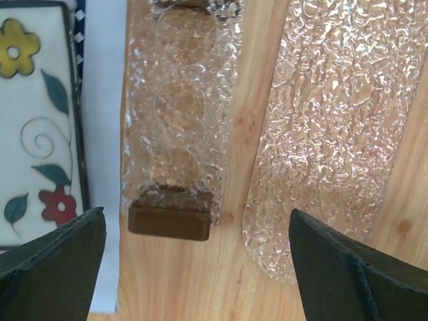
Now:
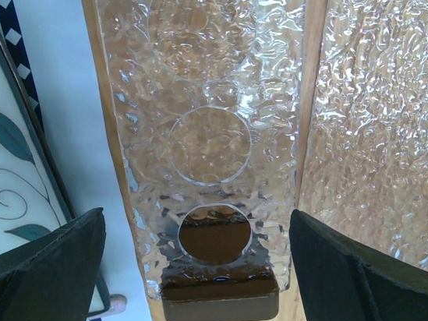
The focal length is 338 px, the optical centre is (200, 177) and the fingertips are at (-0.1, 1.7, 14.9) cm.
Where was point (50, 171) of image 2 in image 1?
[77, 125]
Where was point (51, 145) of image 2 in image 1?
[82, 110]
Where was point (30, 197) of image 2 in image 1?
[58, 142]
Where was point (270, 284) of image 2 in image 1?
[204, 215]
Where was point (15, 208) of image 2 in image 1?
[44, 149]
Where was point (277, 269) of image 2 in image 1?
[215, 205]
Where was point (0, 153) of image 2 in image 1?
[48, 107]
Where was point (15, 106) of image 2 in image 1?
[68, 76]
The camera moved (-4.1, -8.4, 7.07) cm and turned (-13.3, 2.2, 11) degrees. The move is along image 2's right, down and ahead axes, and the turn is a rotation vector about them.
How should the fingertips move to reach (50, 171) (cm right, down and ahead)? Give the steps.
Match in image 1: (77, 125)
Lens distortion: small
With the camera's turn undone = (77, 125) rotated by (13.3, -2.2, -11) degrees = (38, 68)
Disparity in y = 68 - 171 = -103 px
Pixels from centre = 68 - 177 = -109 px
Depth = (focal length * move down - pixels from centre * move ahead) / disparity = (338 * (-8.4) - (-109) * 7.07) / (-103) = (-2839.2 - (-770.63)) / (-103) = -2068.57 / (-103) = 20.1 cm
Right of the camera = (x - centre x) * depth / focal length = (50 - 200) * 20.1 / 338 = -8.9 cm
Down from the camera = (y - centre y) * depth / focal length = (171 - 177) * 20.1 / 338 = -0.4 cm
Offset = (right, down, depth) - fingertips = (-8.9, -0.4, 20.1) - (-0.1, 1.7, 14.9) = (-8.8, -2.1, 5.2) cm
Between the fingers? no
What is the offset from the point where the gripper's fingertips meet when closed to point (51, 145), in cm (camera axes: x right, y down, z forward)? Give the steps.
Match in image 1: (82, 110)
Lens distortion: small
With the camera's turn undone = (82, 110) rotated by (13.3, -2.2, -11) degrees = (39, 50)
Disparity in y = 50 - 145 = -95 px
Pixels from centre = 50 - 177 = -127 px
Depth = (focal length * move down - pixels from centre * move ahead) / disparity = (338 * (-8.4) - (-127) * 7.07) / (-95) = (-2839.2 - (-897.89)) / (-95) = -1941.31 / (-95) = 20.4 cm
Right of the camera = (x - centre x) * depth / focal length = (51 - 200) * 20.4 / 338 = -9.0 cm
Down from the camera = (y - centre y) * depth / focal length = (145 - 177) * 20.4 / 338 = -1.9 cm
Offset = (right, down, depth) - fingertips = (-9.0, -1.9, 20.4) - (-0.1, 1.7, 14.9) = (-8.9, -3.6, 5.5) cm
Between the fingers? no
